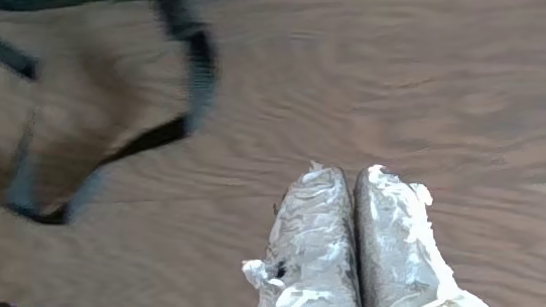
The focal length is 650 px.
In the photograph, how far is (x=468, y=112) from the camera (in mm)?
550

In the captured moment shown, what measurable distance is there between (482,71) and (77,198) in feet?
1.195

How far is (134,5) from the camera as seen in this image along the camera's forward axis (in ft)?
1.875

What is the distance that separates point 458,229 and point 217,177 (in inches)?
8.42

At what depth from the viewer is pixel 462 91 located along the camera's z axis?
55.1 cm

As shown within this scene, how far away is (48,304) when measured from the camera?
1.917ft

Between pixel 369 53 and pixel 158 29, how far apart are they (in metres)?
0.179

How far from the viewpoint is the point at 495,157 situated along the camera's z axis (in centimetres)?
54.9

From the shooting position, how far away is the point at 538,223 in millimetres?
546

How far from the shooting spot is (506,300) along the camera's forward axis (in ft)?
1.801

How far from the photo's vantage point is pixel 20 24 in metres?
0.581

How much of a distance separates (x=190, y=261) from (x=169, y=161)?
89mm

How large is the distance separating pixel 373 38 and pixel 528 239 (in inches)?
8.52

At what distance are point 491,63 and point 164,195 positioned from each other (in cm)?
29.9

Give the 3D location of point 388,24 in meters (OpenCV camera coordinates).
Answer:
(0.097, -0.106, 0.556)

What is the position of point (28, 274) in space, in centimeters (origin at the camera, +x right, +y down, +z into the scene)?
(-22.1, 11.0, 58.5)

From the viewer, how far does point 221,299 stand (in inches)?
22.45

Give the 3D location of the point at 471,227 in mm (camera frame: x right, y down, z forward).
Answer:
(171, 65, 551)
